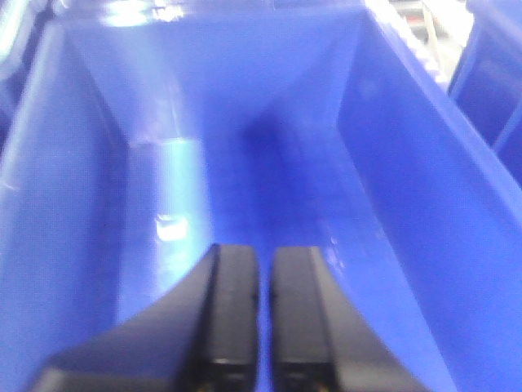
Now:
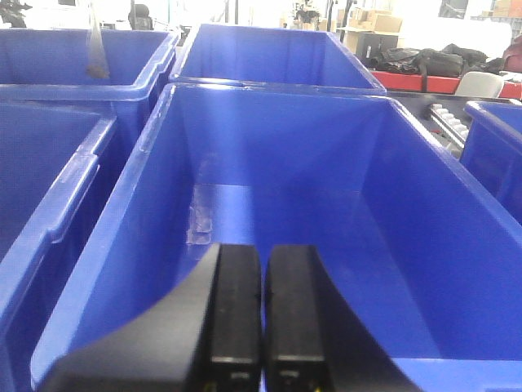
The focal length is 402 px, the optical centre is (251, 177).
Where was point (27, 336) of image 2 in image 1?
out of view
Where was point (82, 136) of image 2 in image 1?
out of view
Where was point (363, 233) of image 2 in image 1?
[342, 189]
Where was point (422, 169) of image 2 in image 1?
[420, 122]
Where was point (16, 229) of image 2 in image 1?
out of view
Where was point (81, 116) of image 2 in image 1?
out of view
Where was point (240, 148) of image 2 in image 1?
[177, 94]
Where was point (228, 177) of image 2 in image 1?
[170, 131]
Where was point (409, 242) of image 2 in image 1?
[400, 209]
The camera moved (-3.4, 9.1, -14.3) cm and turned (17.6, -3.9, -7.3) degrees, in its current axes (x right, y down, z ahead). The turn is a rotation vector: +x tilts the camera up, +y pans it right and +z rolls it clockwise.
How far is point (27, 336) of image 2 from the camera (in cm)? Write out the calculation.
Same point in image 1: out of view, so can't triangulate
Depth by eye ≈ 27.9 cm
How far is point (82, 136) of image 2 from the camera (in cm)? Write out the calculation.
Same point in image 1: out of view, so can't triangulate
Depth by eye ≈ 49.7 cm
